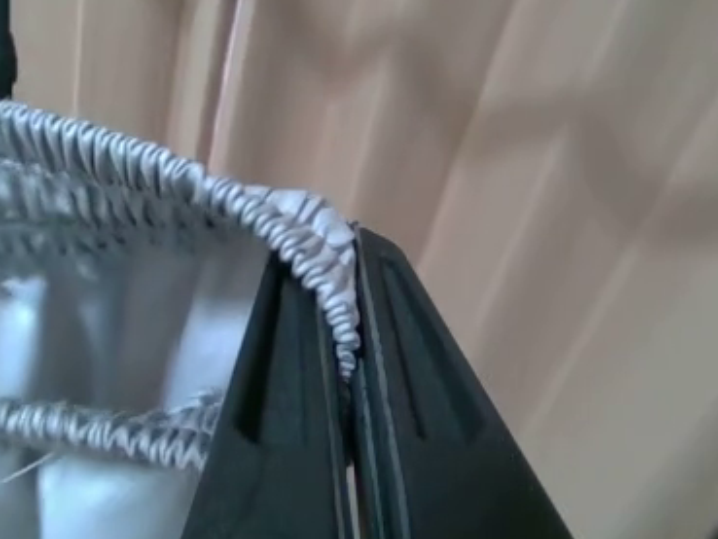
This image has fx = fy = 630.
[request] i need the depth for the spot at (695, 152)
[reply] about 57.0 centimeters
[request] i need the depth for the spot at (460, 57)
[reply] about 59.2 centimeters
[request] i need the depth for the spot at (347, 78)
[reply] about 67.3 centimeters
